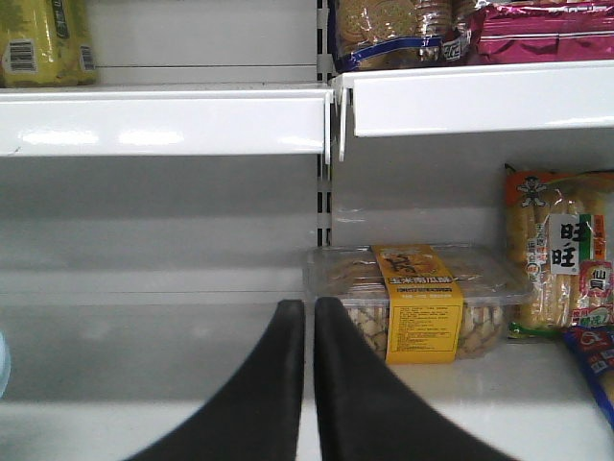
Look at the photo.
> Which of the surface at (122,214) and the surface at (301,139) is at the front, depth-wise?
The surface at (301,139).
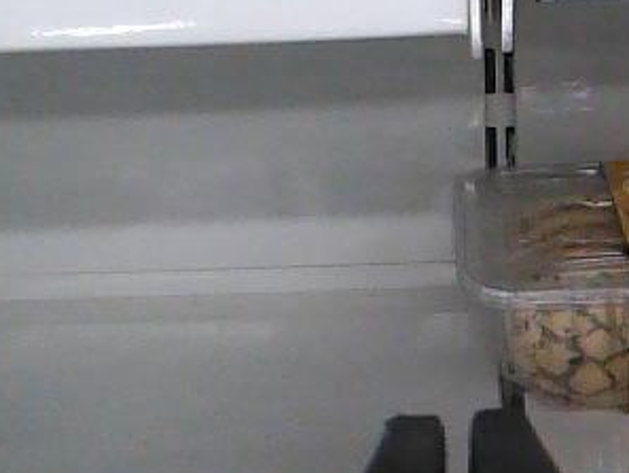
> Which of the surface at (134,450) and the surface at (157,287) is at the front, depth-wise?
The surface at (134,450).
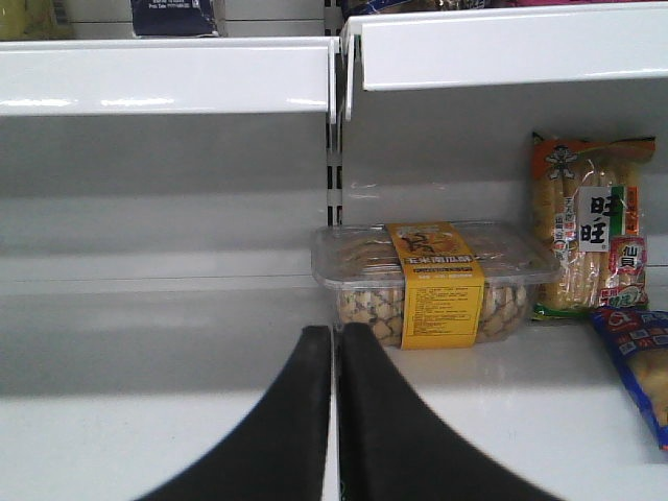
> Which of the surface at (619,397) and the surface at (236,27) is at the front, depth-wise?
The surface at (619,397).
